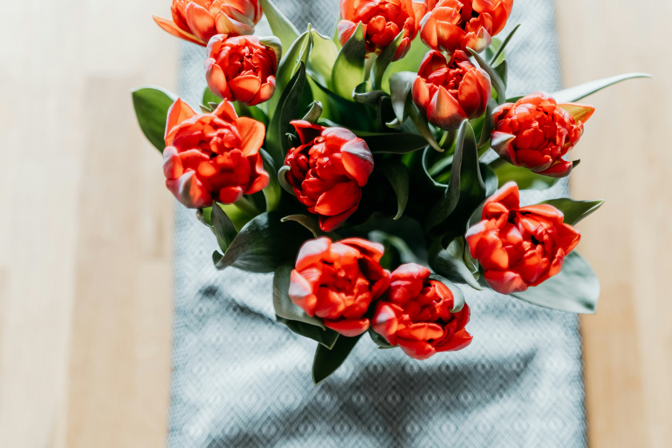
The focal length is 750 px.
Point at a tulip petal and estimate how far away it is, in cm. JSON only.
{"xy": [176, 30], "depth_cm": 43.3}
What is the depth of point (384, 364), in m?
0.606
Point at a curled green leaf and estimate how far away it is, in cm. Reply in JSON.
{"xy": [592, 87], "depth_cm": 45.8}
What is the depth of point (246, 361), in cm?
60.8
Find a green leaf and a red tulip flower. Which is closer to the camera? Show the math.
Green leaf: pixel (460, 178), depth ≈ 40.7 cm
Red tulip flower: pixel (520, 241), depth ≈ 35.7 cm
Depths: 35.7 < 40.7
Answer: red tulip flower
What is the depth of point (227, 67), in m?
0.385
